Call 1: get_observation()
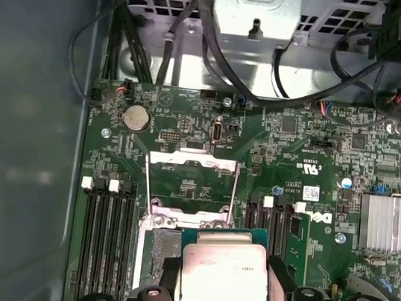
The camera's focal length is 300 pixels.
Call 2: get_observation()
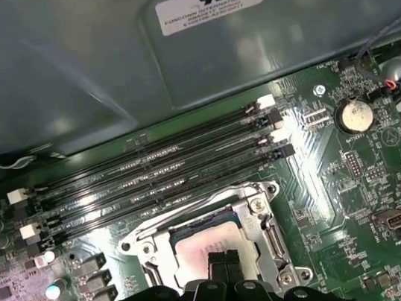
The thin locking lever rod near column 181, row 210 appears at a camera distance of eighteen centimetres.
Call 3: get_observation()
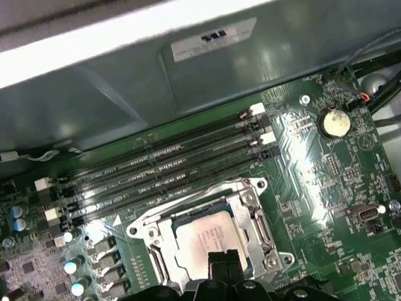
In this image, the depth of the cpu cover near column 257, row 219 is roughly twenty centimetres.
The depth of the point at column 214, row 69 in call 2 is thirteen centimetres.
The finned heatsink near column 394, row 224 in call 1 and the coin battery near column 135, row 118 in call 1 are twenty-two centimetres apart.
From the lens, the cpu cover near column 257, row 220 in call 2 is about seventeen centimetres away.
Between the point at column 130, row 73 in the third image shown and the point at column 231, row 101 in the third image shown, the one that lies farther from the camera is the point at column 231, row 101 in the third image shown.
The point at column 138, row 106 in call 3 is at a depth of fifteen centimetres.
